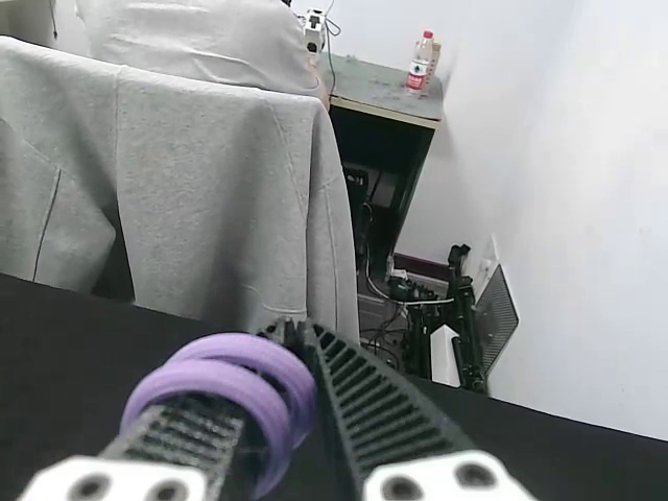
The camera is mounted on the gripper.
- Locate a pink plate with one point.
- Pink plate not visible.
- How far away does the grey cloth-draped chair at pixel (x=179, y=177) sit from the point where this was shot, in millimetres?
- 618 mm.
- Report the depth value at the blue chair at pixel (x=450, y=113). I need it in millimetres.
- No blue chair visible.
